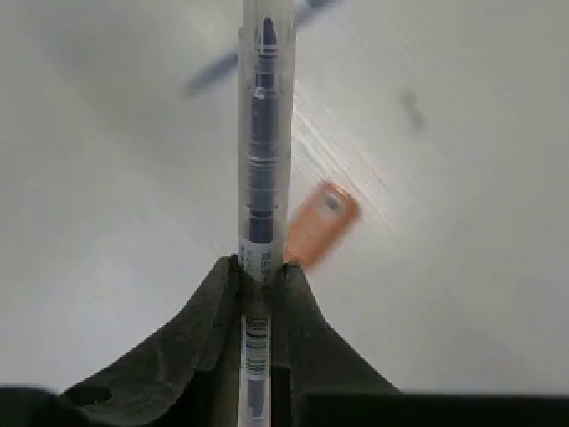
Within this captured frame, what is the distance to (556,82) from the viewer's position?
0.377 m

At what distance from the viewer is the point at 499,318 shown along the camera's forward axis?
14.87 inches

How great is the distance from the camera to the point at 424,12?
1.309 feet

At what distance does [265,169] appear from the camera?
0.122 meters

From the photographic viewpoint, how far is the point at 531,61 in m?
0.382

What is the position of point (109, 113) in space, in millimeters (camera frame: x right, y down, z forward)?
(-120, -69, 447)

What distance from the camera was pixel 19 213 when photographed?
18.07 inches

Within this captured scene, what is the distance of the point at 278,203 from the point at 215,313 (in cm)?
2.9

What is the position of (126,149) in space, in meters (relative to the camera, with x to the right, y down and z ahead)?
(-0.107, -0.043, 0.442)

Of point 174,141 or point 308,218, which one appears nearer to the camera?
point 308,218

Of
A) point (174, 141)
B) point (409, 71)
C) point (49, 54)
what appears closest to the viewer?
point (409, 71)

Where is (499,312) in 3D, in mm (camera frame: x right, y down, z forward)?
(123, 56, 378)

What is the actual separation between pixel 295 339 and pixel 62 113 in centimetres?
40.2

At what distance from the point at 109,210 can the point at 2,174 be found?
0.294 ft

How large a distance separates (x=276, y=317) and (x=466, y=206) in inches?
11.72

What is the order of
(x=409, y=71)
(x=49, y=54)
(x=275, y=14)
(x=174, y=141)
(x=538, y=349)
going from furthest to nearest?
(x=49, y=54) → (x=174, y=141) → (x=409, y=71) → (x=538, y=349) → (x=275, y=14)

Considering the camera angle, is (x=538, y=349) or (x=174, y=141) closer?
(x=538, y=349)

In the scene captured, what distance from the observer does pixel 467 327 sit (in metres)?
0.382

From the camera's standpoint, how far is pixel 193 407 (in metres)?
0.073

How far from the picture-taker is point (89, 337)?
440mm

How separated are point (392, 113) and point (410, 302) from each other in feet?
0.375

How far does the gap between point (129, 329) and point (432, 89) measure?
9.68 inches

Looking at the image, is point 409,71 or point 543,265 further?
point 409,71
